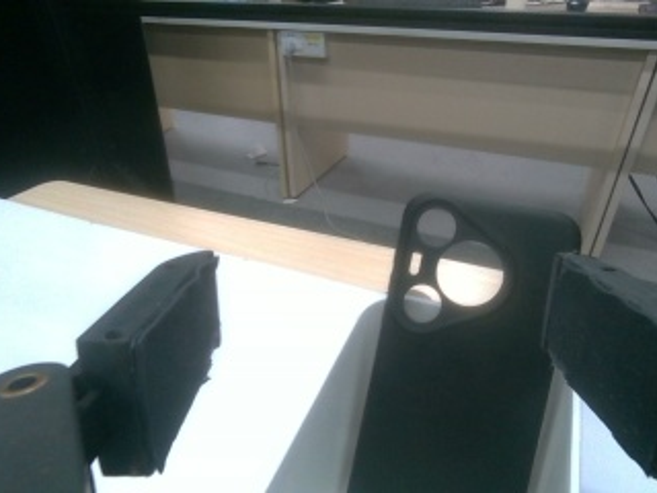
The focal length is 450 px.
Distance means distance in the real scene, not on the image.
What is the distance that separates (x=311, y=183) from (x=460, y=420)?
185.9cm

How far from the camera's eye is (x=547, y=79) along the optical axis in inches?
51.63

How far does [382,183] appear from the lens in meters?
2.04

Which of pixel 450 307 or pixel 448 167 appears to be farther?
pixel 448 167

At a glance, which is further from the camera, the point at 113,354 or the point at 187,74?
the point at 187,74

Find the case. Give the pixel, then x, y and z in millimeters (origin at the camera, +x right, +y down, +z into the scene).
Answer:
[465, 350], at (62, 47, 198)

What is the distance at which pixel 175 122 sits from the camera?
2631mm

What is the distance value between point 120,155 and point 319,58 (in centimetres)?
76.0

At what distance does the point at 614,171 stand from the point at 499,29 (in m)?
0.68

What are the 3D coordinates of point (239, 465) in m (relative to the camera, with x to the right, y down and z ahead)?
(-0.050, 0.123, 0.251)

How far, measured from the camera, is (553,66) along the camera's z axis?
50.65 inches

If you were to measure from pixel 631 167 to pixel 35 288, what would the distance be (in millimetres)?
1535

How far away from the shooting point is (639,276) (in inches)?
54.24

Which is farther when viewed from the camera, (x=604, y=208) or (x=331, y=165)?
(x=331, y=165)

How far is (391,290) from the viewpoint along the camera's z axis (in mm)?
209

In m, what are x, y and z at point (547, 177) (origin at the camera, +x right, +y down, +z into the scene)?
(1.021, -0.321, 2.045)

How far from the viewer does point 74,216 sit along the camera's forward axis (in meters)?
0.53

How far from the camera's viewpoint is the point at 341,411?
21.1 cm
